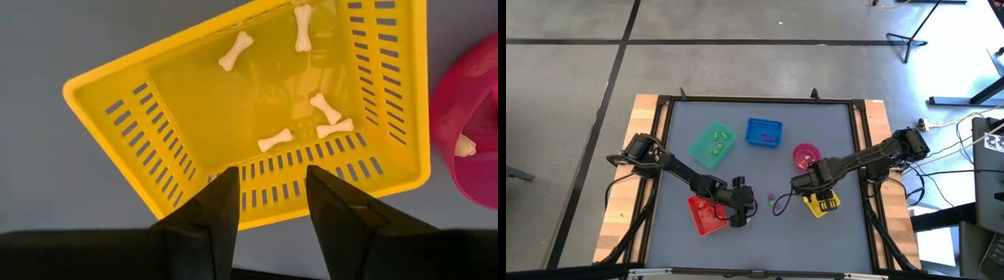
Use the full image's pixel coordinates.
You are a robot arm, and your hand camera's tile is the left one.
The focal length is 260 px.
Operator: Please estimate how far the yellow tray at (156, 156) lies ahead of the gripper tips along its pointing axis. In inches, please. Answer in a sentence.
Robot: Only counting the approach direction, the yellow tray at (156, 156) is forward of the fingertip plane by 1.9 inches.
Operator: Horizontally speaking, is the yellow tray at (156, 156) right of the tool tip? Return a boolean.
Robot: false
